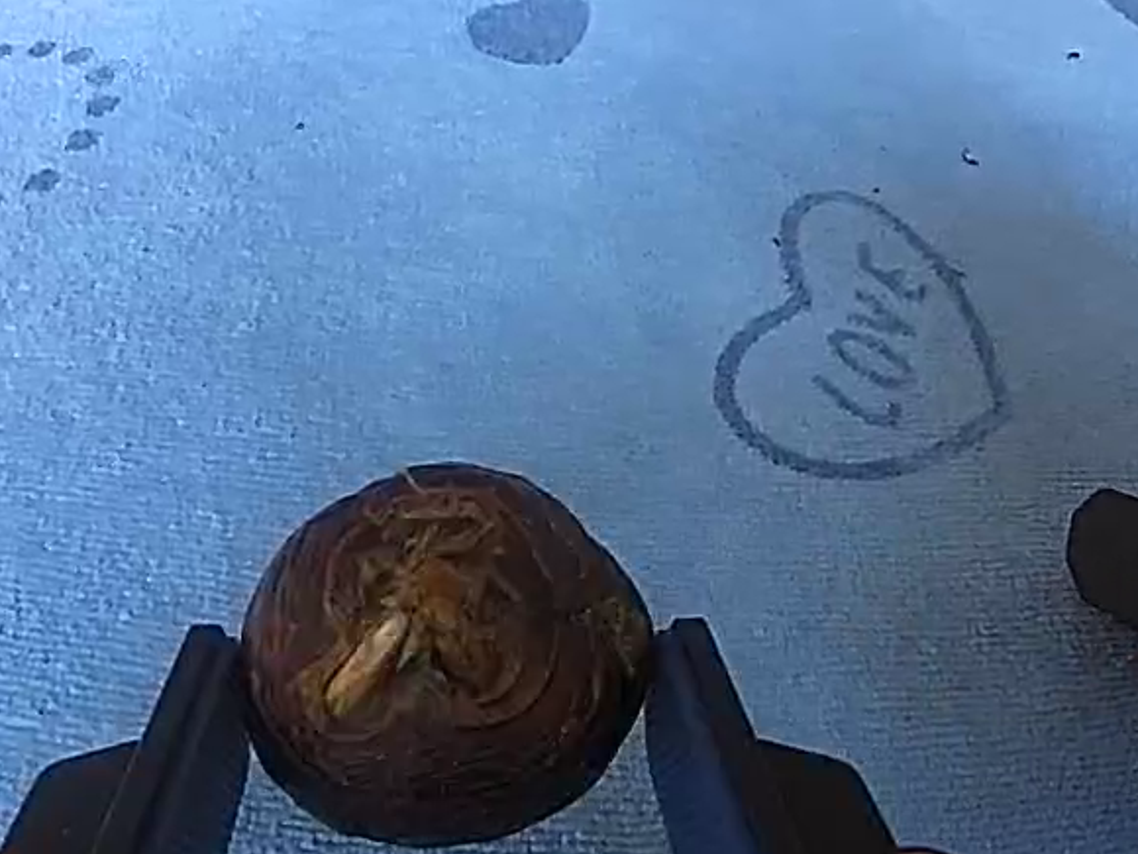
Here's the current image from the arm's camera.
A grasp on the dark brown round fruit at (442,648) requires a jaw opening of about 3.9 cm.
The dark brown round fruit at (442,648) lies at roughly 10.7 cm from the camera.
